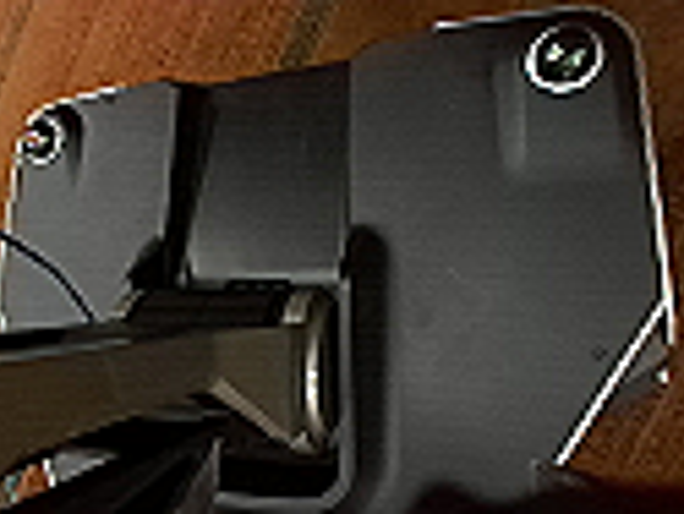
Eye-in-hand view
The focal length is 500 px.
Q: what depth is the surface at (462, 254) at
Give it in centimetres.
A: 41.0 centimeters
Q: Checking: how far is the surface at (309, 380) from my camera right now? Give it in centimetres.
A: 36.9 centimeters
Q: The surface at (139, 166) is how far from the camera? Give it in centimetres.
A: 49.8 centimeters
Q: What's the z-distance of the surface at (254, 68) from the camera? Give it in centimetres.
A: 77.8 centimeters
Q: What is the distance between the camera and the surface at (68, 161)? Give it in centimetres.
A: 52.4 centimeters
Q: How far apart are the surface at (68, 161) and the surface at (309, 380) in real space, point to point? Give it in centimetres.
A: 37.5 centimeters
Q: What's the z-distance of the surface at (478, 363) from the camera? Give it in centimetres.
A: 39.6 centimeters
